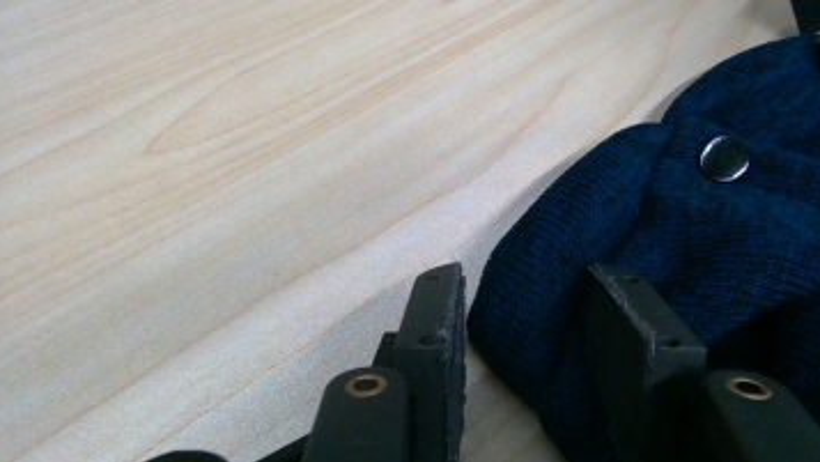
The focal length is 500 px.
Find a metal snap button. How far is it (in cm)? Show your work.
Position in the image: (722, 157)
Edge pixels: (699, 159), (747, 159)
Size in pixels = 747 − 699 = 48 px
Actual size ≈ 1.1 cm
Distance = focal length × actual size ÷ size in pixels = 500 × 1.1 ÷ 48 = 11.5 cm
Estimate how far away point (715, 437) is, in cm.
6.3
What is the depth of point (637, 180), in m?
0.107
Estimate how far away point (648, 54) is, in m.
0.168
